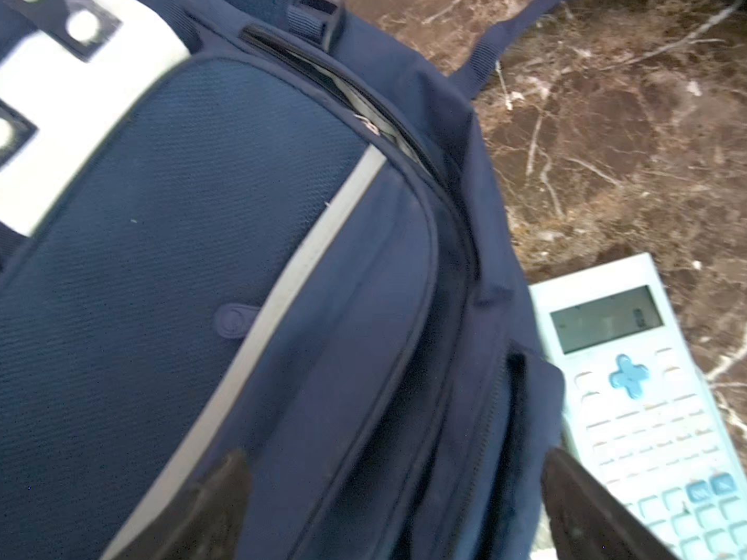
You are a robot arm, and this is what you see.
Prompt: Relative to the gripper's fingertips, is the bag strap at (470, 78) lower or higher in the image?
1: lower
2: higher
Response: 2

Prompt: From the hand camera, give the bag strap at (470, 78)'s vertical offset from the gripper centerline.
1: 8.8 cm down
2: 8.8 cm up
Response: 2

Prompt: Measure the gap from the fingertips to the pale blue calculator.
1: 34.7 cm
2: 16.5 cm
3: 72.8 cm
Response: 2

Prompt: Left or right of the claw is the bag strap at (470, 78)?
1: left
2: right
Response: 2

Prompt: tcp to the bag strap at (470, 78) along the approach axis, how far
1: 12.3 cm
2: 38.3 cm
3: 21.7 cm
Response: 3

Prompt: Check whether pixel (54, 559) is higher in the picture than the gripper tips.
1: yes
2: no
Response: 2

